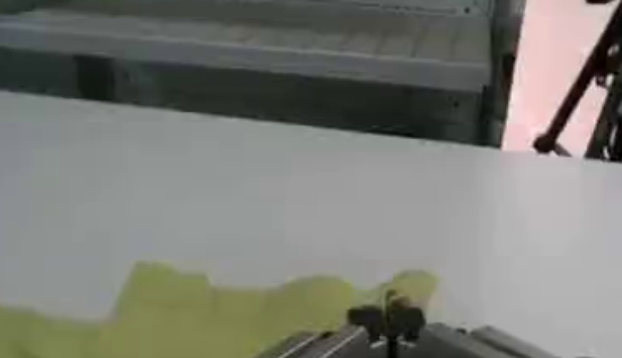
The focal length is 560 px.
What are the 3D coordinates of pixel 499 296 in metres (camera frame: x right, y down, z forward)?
(0.087, 0.054, 0.246)

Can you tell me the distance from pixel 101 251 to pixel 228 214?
0.07m

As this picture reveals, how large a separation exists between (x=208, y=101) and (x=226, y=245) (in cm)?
108.7

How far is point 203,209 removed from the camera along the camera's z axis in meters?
0.32

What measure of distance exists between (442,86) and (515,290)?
0.61 m

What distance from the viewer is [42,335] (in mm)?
234

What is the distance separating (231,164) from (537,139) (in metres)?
0.97

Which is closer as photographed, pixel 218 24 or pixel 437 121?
pixel 218 24

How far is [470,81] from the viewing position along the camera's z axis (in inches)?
31.69

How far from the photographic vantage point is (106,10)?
3.735 ft

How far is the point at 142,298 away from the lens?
0.25 meters

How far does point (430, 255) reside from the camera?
277 mm

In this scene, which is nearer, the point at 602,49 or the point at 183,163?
the point at 183,163

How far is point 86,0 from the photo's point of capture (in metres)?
1.22

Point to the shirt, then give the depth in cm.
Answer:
[166, 333], 23.2 cm

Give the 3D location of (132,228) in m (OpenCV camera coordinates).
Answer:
(-0.094, 0.027, 0.307)

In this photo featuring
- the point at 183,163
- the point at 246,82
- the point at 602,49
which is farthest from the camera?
the point at 246,82

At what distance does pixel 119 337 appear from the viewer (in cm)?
23.1
